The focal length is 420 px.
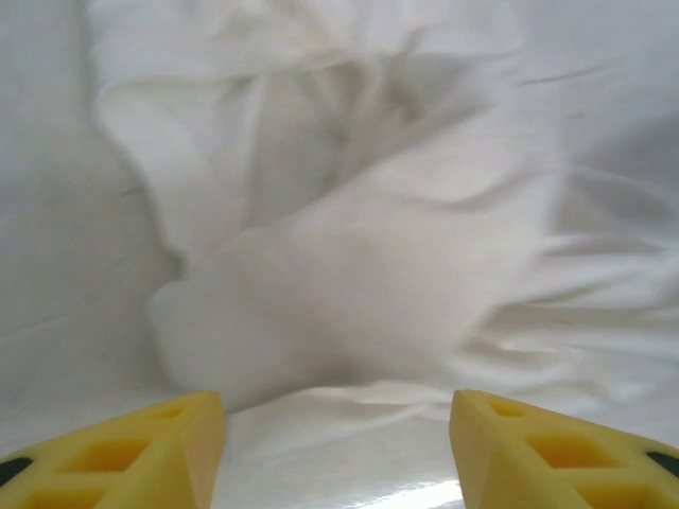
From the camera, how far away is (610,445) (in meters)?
0.065

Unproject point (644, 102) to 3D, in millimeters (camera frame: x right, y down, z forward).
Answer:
(227, -112, 301)

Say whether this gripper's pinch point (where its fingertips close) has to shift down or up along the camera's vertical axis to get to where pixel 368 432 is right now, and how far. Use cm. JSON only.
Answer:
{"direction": "down", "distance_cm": 4.4}

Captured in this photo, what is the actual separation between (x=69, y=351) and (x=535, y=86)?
0.294m

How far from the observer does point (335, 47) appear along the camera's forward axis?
222mm

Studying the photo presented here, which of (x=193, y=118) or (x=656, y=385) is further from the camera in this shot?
(x=656, y=385)

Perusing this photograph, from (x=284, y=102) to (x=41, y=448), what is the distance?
17.7 centimetres

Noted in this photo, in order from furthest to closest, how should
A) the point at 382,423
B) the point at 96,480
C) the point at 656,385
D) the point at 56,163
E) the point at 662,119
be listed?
the point at 662,119 > the point at 656,385 > the point at 382,423 > the point at 56,163 > the point at 96,480

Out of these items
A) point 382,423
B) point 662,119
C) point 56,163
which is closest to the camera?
point 56,163

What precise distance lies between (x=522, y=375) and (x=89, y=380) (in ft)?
0.619

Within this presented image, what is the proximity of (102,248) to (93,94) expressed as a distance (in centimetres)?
6.8

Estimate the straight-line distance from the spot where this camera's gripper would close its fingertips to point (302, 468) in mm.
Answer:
100

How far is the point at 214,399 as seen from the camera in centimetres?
8.9

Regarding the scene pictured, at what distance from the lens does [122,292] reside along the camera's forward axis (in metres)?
0.166

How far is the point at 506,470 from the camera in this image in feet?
0.218

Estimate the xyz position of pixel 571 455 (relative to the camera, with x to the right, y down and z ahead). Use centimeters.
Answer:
(4.1, 3.5, 7.2)

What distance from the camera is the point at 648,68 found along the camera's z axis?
0.311 metres

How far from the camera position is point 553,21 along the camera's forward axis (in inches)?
11.28

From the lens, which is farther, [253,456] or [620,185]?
[620,185]

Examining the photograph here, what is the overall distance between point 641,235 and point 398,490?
22.3cm

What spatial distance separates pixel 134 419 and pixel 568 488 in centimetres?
7.1

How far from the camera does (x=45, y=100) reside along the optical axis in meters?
0.170

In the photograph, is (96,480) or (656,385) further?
(656,385)

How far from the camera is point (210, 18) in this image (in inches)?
7.94

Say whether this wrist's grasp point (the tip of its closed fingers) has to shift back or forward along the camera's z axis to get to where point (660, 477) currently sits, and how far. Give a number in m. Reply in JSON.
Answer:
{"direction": "back", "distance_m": 0.035}

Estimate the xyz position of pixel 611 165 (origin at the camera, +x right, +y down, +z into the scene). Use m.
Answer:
(0.185, -0.060, 0.275)

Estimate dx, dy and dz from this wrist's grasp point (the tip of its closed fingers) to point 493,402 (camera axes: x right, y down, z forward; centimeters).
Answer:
(3.1, -0.6, -1.1)
